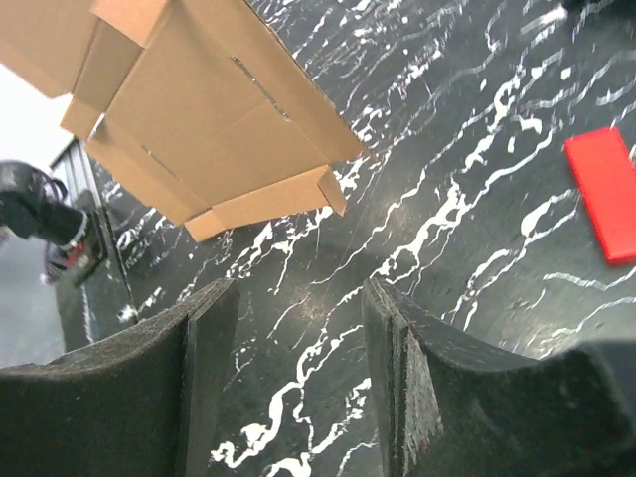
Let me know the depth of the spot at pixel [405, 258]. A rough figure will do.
30 centimetres.

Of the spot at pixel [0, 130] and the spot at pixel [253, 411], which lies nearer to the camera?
The spot at pixel [253, 411].

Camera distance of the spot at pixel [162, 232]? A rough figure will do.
49 centimetres.

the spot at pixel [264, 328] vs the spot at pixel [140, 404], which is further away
The spot at pixel [264, 328].

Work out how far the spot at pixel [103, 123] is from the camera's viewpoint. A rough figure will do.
36 centimetres.

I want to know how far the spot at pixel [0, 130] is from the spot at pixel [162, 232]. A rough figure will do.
51 centimetres.

